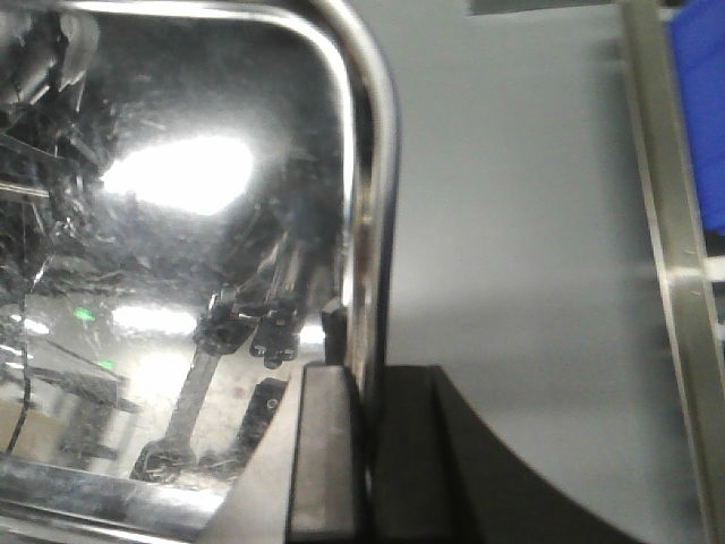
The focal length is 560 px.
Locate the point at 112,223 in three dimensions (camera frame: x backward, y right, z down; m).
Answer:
(-0.173, -0.076, -0.009)

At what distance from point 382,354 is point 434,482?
0.03 metres

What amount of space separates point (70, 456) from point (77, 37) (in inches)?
5.07

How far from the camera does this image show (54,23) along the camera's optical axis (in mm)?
168

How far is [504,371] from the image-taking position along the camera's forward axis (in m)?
0.98

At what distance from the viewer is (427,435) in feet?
0.30

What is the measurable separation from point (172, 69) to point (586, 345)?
0.94 meters

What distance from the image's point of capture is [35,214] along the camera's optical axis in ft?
0.58

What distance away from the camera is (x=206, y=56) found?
0.17m

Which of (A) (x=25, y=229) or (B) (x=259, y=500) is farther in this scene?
(A) (x=25, y=229)

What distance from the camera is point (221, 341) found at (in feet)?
0.56

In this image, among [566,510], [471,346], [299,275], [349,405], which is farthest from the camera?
[471,346]

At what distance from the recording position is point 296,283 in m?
0.16

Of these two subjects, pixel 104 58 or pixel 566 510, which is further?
pixel 104 58

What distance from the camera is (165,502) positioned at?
0.539ft

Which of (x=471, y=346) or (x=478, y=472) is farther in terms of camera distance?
(x=471, y=346)

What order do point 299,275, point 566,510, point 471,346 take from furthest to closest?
1. point 471,346
2. point 299,275
3. point 566,510

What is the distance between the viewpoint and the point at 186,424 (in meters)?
0.17

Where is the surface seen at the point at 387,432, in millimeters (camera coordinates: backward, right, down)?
(-93, 4, 30)

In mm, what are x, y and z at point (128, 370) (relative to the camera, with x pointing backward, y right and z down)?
(-175, -72, 36)

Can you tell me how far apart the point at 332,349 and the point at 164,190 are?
3.40 inches

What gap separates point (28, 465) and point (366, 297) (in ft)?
0.46
